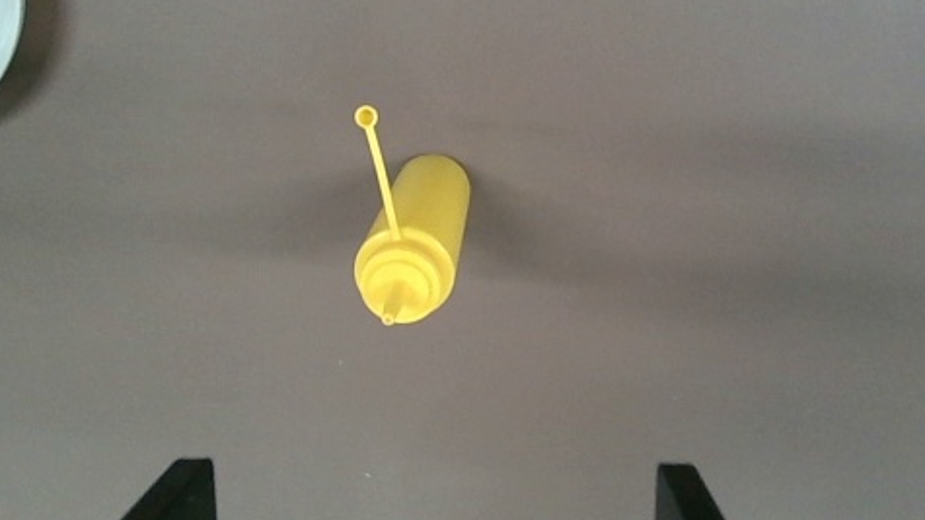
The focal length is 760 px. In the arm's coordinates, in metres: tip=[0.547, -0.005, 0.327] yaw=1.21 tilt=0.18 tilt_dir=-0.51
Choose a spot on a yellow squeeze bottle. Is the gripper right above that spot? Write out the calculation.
Yellow squeeze bottle: pixel (411, 250)
Spot straight below the gripper: (482, 148)
Offset right in the image ~ -0.028 m
Offset up in the image ~ -0.016 m
Image right, in the arm's axes = (cos(yaw), sin(yaw)) = (cos(1.21), sin(1.21)) = (0.353, 0.936)
Image up, in the arm's axes = (-sin(yaw), cos(yaw)) = (-0.936, 0.353)
Move = offset right * image right + offset up * image up = -0.028 * (0.353, 0.936) + (-0.016) * (-0.936, 0.353) = (0.005, -0.032) m
Target = tip + move = (0.547, -0.005) + (0.005, -0.032) = (0.552, -0.037) m
Length of the move = sqrt(0.005**2 + (-0.032)**2) = 0.032 m
Lined up (within 0.02 m)? 0.032 >= 0.02, so no
